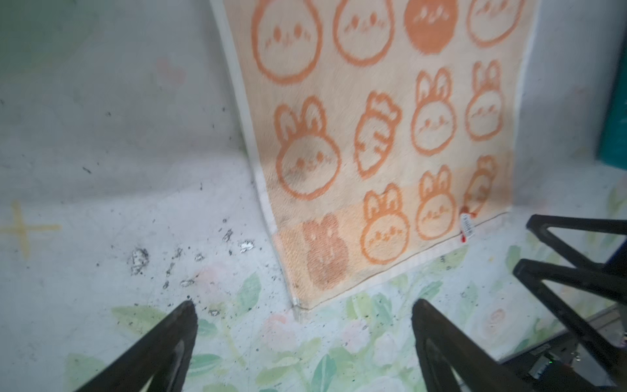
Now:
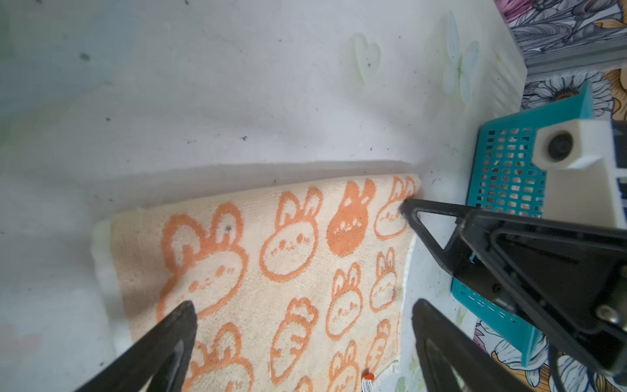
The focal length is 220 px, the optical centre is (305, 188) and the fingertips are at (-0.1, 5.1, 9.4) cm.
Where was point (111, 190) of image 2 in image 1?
out of view
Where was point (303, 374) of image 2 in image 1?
[390, 180]
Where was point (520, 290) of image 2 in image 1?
out of view
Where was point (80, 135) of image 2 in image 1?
out of view
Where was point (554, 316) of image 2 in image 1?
out of view
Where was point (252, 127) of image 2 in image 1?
out of view
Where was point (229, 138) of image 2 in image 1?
out of view
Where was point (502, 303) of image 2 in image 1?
out of view
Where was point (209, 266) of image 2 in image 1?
[287, 13]
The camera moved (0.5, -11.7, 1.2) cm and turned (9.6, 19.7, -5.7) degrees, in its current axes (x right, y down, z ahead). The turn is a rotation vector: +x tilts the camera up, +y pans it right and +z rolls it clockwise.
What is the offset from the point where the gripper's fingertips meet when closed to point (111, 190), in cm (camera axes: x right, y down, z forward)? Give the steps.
Same point in image 1: out of view, so can't triangulate
Depth by eye ≈ 10.1 cm
Right of the camera = (x - centre x) · depth / focal length = (111 - 305) · 10.1 / 220 = -8.9 cm
Down from the camera = (y - centre y) · depth / focal length = (190 - 188) · 10.1 / 220 = 0.1 cm
From the fingertips = (right, down, depth) - fingertips = (-8.9, 0.1, 10.1) - (-0.1, 5.1, 9.4) = (-8.8, -5.0, 0.7) cm
Between the fingers? no
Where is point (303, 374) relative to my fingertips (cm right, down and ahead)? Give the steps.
Same point in image 1: (390, 180)
Lens distortion: small, but non-square pixels can throw off triangulation
Depth by eye ≈ 18.7 cm
Right of the camera ≈ -0.2 cm
Down from the camera ≈ 14.8 cm
From the fingertips = (right, down, depth) - fingertips = (-0.2, 14.8, 18.7) - (-0.1, 5.1, 9.4) = (-0.1, 9.7, 9.3) cm
Between the fingers? no
